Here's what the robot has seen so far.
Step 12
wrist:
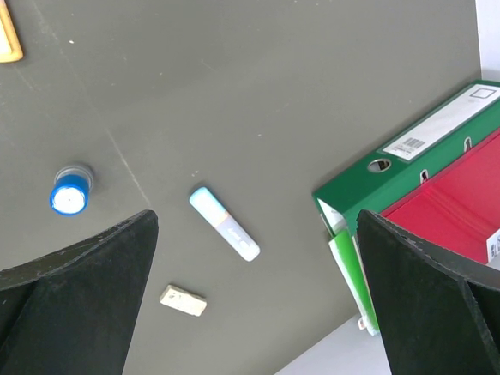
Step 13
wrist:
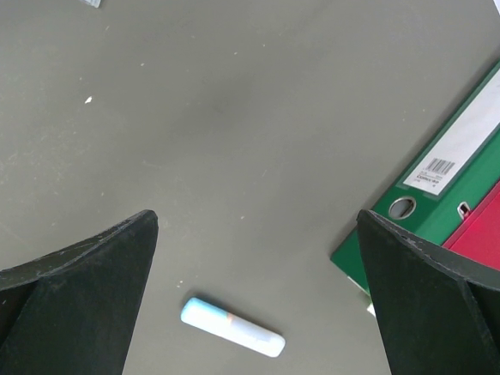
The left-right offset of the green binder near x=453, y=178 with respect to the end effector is 18.5 centimetres right.
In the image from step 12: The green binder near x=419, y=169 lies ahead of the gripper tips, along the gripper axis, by 18.6 centimetres.
